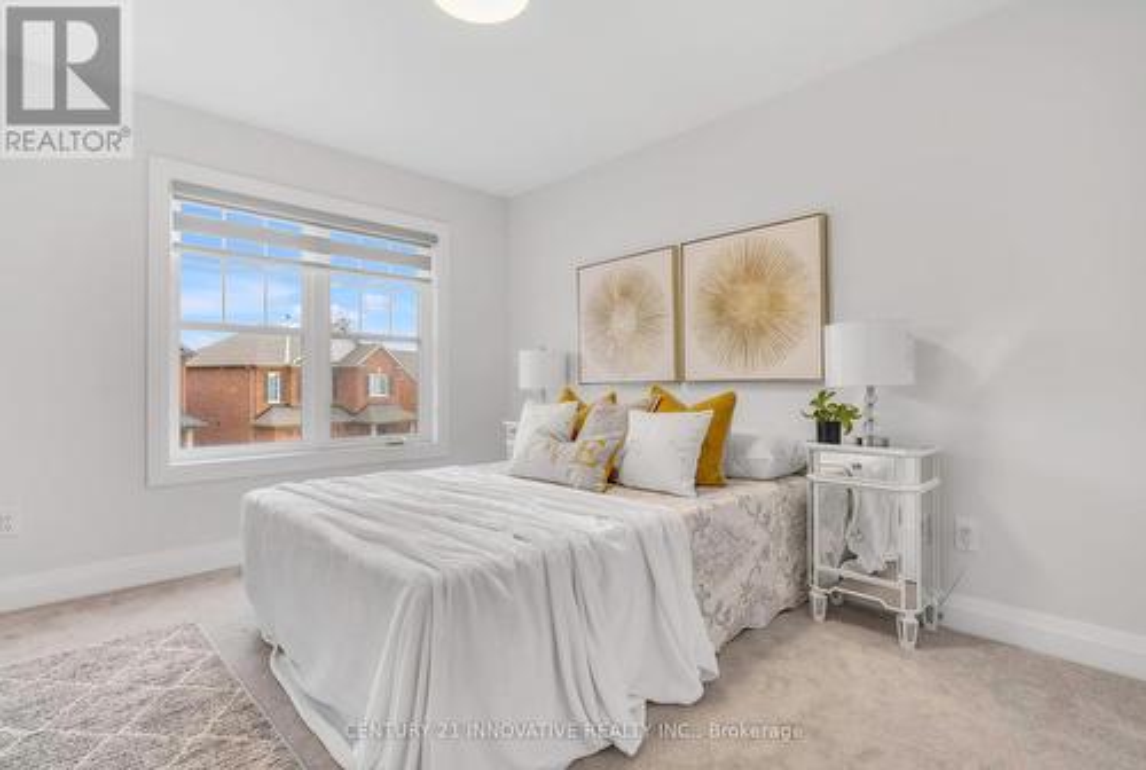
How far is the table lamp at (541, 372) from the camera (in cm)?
404.3
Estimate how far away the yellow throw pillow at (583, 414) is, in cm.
310.4
